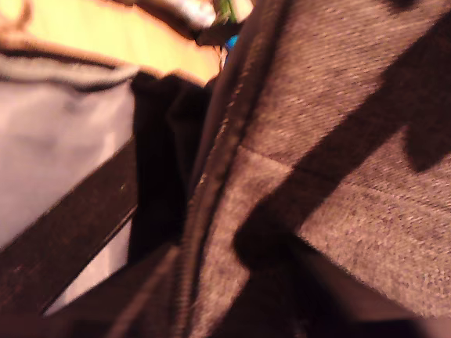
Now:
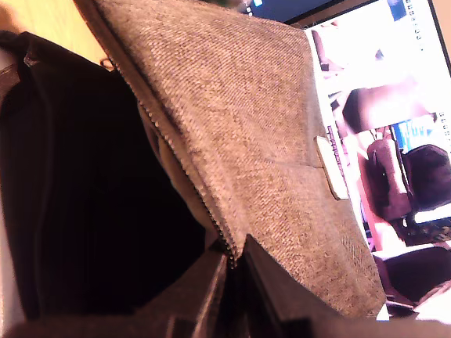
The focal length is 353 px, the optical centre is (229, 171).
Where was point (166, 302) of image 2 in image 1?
on the gripper
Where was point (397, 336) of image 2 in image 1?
on the gripper
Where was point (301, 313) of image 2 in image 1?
on the gripper
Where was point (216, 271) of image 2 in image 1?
on the gripper
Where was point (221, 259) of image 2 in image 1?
on the gripper
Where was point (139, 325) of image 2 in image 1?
on the gripper
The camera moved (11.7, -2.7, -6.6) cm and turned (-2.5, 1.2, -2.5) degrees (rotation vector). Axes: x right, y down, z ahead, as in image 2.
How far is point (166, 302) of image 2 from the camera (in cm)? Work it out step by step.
In image 1: it moves with the camera, so can't triangulate
Estimated depth ≈ 8.4 cm
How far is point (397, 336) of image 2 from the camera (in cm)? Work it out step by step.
In image 1: it moves with the camera, so can't triangulate
Estimated depth ≈ 5.4 cm
